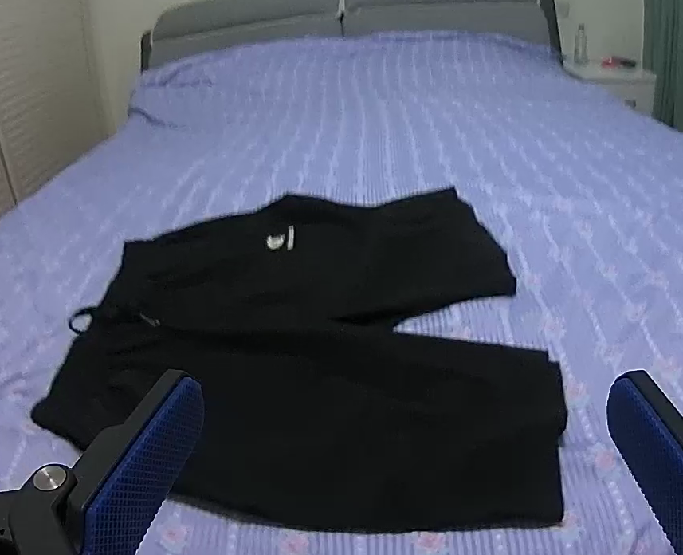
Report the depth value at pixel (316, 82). I'd say 1517 mm.
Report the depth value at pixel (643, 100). I'd say 1981 mm.
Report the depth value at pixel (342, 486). I'd say 372 mm.
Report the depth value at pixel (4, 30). I'd say 1477 mm.
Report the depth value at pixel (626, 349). I'd say 443 mm.
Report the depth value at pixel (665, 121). I'd say 1935 mm.
